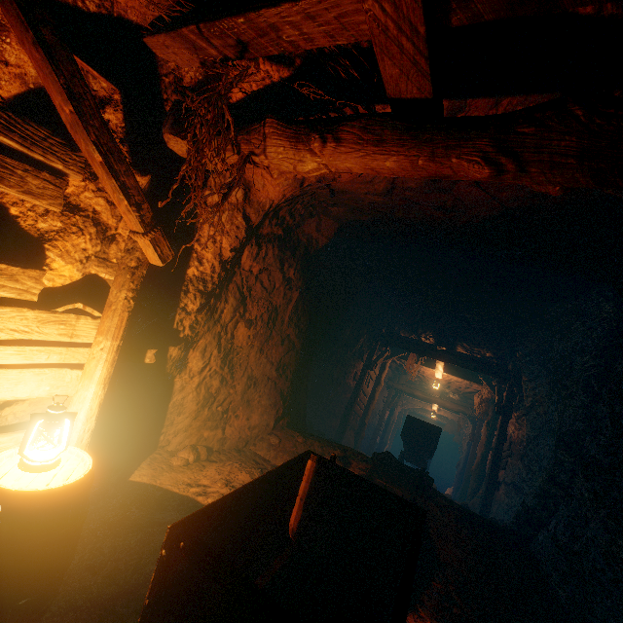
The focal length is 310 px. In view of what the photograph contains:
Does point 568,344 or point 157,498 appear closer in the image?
point 157,498

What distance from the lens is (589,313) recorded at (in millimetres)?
5824

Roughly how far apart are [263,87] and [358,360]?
29.8 ft

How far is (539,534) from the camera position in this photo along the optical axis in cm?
433

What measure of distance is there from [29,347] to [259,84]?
276 cm

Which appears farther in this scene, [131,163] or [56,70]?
[131,163]

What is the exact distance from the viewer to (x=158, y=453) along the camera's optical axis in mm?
4617

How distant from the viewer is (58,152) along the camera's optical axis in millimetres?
2279

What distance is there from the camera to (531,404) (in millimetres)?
7895

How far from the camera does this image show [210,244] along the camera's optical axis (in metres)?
3.83

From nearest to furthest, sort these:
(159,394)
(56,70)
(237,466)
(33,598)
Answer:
(56,70) < (33,598) < (159,394) < (237,466)

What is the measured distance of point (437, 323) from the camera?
9.74 m

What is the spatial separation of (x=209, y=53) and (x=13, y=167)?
1.54m

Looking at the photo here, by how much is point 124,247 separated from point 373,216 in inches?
149

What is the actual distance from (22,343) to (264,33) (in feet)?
9.99

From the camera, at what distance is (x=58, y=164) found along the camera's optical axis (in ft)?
7.55

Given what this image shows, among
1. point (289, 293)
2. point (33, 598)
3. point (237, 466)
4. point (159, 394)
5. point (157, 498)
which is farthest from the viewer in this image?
point (289, 293)

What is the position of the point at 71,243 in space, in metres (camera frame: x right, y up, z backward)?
(-1.94, 0.55, -2.52)

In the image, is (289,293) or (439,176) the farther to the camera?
(289,293)

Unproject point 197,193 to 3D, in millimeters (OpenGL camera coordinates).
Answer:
(-810, 837, -2205)

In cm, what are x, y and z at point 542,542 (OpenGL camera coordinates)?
(312, -312, -420)

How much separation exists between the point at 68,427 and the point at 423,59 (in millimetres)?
3255

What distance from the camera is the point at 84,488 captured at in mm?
2180
